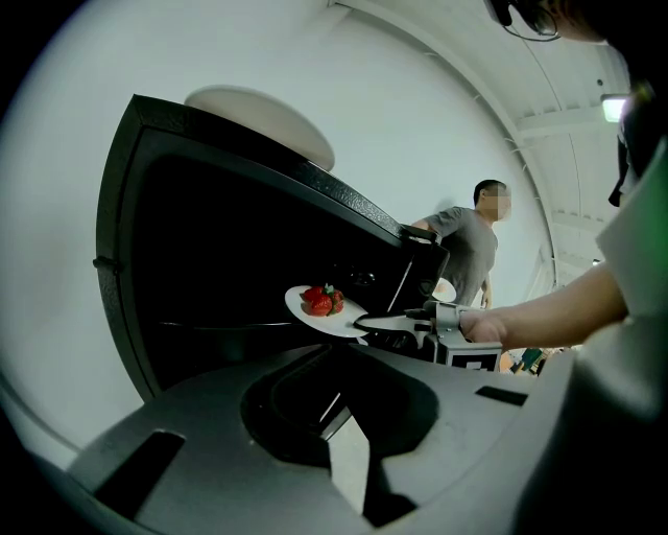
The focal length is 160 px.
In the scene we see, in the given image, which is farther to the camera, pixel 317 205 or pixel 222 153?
pixel 317 205

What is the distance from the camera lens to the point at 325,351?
93 millimetres

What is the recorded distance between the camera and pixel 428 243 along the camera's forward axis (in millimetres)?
243

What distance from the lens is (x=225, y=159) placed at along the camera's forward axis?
77 mm

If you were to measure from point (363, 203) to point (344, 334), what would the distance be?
0.167 meters

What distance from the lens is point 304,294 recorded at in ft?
0.799

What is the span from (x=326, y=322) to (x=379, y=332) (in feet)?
0.254

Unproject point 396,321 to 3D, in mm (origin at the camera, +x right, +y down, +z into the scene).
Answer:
(81, 76, 202)

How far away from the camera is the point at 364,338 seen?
0.220 m

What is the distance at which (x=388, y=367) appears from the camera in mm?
65

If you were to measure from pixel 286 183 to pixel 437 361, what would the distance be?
8.41 inches

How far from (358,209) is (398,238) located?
99 mm

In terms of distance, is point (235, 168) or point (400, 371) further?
point (235, 168)

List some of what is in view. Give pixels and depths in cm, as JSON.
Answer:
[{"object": "strawberries", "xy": [323, 300], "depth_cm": 23.6}]

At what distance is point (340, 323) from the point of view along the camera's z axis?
0.228 meters

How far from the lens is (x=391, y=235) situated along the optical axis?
21.2 centimetres

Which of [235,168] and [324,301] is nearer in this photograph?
[235,168]

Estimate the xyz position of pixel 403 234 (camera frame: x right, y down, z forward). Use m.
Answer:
(0.103, -0.050, 0.231)
